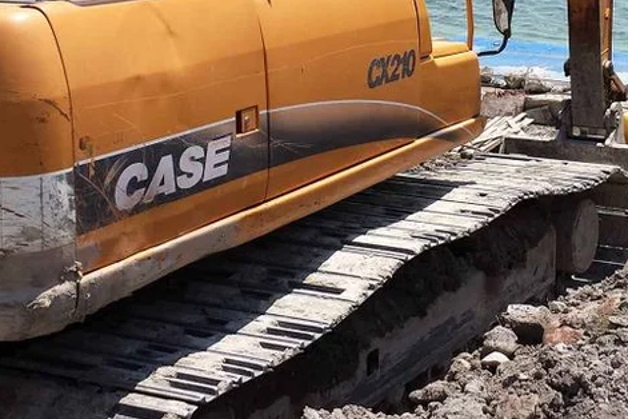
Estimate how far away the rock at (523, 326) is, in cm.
620.7
